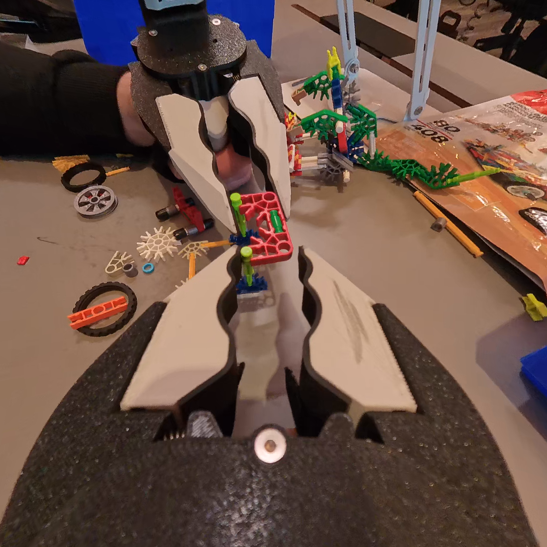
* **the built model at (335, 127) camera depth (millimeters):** 220
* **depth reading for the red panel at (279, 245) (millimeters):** 139
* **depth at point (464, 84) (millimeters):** 407
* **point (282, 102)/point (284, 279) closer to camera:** point (282, 102)
